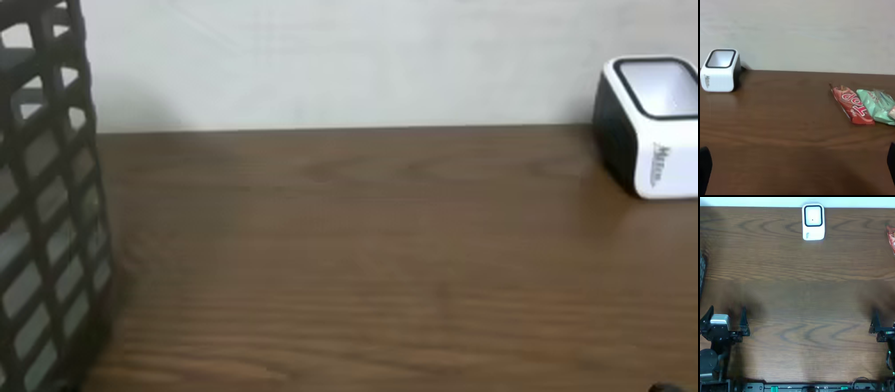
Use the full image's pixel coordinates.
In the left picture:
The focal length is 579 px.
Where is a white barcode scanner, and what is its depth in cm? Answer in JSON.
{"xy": [666, 130], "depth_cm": 45.7}
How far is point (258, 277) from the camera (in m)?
0.407
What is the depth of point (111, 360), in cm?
33.8
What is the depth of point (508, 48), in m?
0.593
